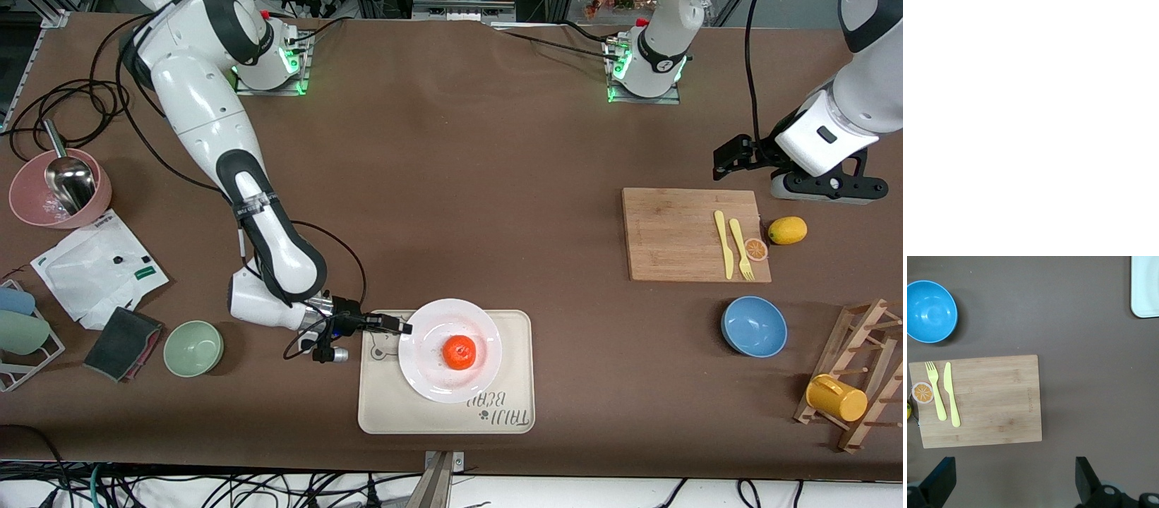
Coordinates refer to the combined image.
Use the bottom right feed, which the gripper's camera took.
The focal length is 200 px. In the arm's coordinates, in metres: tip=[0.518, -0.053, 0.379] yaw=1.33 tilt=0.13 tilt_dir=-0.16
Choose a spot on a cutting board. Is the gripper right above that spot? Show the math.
Cutting board: pixel (980, 400)
Spot straight below the gripper: (1023, 376)
Offset right in the picture ≈ -0.116 m
Offset up in the picture ≈ -0.061 m
Picture right, in the arm's axes = (cos(yaw), sin(yaw)) = (cos(1.33), sin(1.33)) = (0.238, 0.971)
Picture up, in the arm's axes = (-sin(yaw), cos(yaw)) = (-0.971, 0.238)
Move = offset right × picture right + offset up × picture up = -0.116 × (0.238, 0.971) + (-0.061) × (-0.971, 0.238) = (0.032, -0.127) m
Goal = tip + move = (0.518, -0.053) + (0.032, -0.127) = (0.550, -0.180) m
Distance to move = √(0.032² + (-0.127)²) = 0.131 m
Lined up (within 0.02 m)? 0.131 ≥ 0.02, so no
